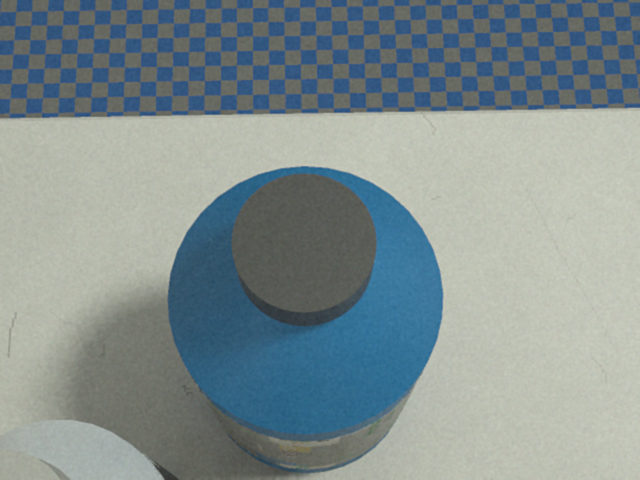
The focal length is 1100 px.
Estimate the true distance between the bottle seen at x=305, y=314 and the surface at x=207, y=21. Answer in inches.
Somewhere around 45.1 inches.

Estimate the true distance between the surface at x=138, y=431 and the surface at x=358, y=284. Answer in inches.
Somewhere around 6.5 inches.

Estimate the true distance between the surface at x=257, y=352 and the surface at x=374, y=384. Answer in inches.
Somewhere around 1.2 inches.

